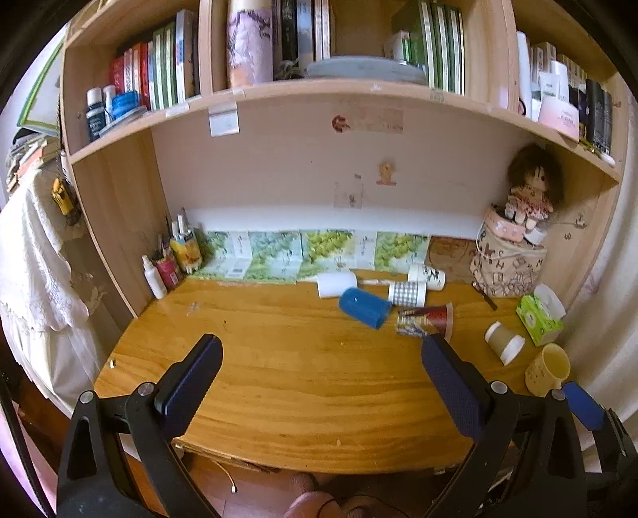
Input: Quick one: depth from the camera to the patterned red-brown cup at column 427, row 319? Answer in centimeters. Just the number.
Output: 43.9
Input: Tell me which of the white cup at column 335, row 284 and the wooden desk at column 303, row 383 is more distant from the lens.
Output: white cup
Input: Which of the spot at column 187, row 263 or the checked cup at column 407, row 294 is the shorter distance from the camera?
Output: checked cup at column 407, row 294
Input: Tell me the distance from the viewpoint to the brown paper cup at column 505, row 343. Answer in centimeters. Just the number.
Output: 37.9
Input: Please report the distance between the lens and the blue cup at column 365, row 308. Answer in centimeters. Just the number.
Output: 50.0
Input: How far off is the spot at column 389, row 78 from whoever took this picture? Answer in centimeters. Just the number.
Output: 22.9
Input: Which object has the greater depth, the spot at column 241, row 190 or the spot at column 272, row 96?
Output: spot at column 241, row 190
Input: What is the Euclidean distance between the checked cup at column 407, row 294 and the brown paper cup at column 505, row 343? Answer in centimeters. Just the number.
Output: 25.3
